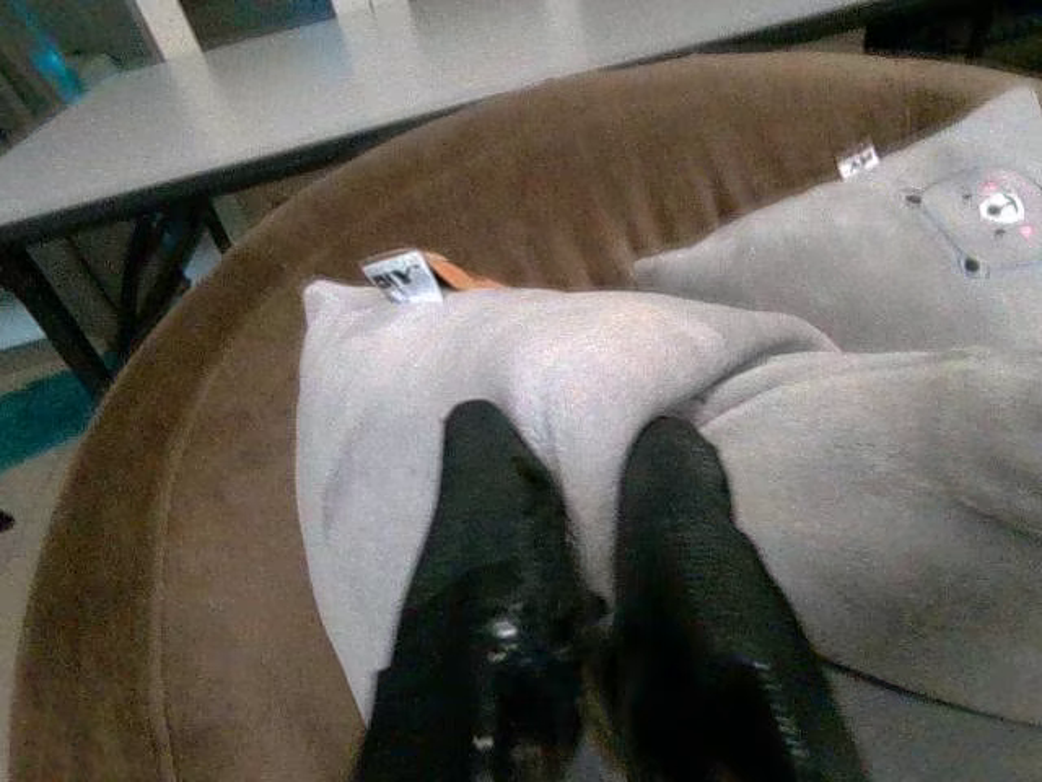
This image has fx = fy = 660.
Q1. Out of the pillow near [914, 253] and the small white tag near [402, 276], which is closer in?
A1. small white tag

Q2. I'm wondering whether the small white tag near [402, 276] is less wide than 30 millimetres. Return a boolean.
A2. True

